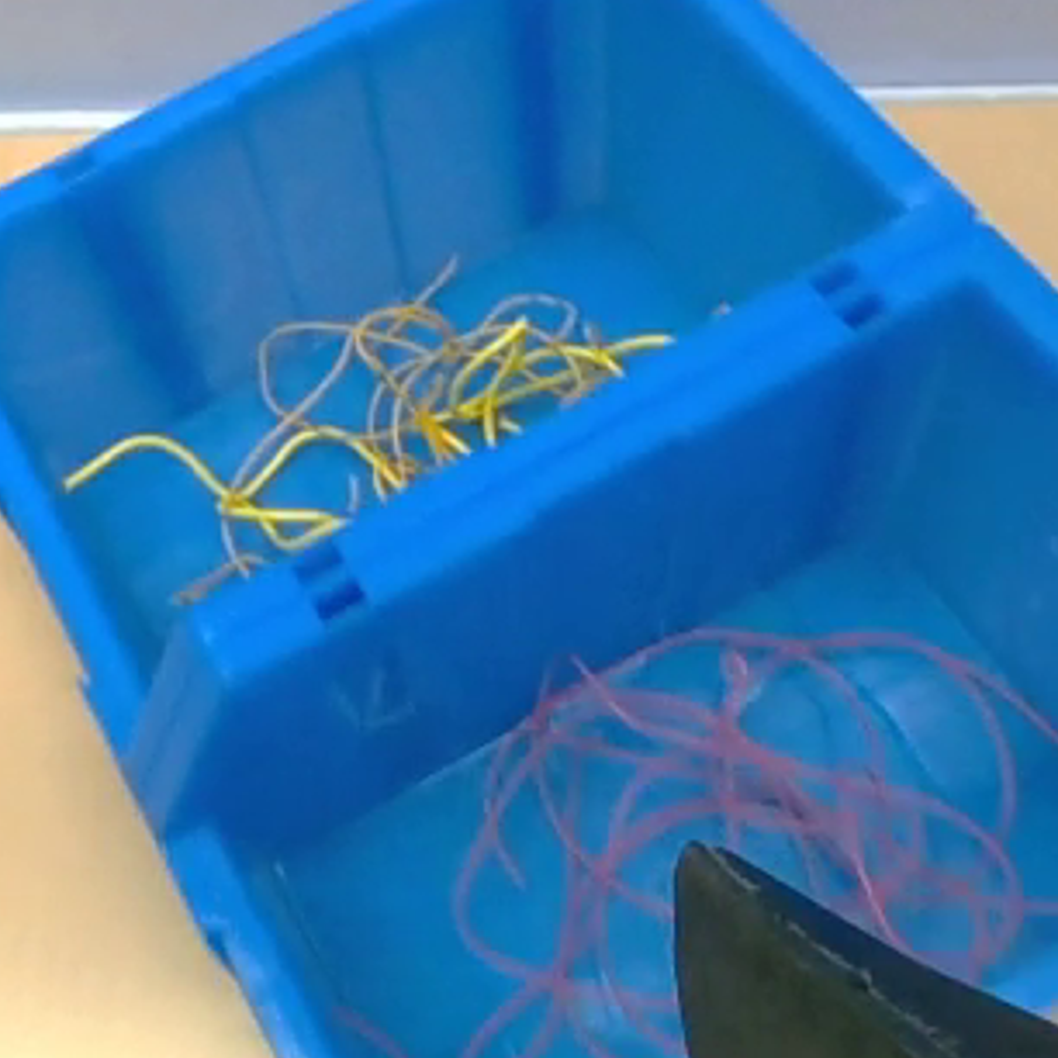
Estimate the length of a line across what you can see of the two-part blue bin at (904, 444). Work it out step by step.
True span ≈ 23.7 cm
Opposite edges: (154, 822), (1056, 296)
Span in the image = √((1056 - 154)² + (822 - 296)²) = 1044 px
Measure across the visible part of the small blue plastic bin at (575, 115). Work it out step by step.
True span ≈ 24.2 cm
Opposite edges: (0, 508), (773, 15)
Span in the image = √((773 - 0)² + (508 - 15)²) = 917 px
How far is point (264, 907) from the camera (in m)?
0.346
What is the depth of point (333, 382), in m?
0.449
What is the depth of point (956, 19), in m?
0.441
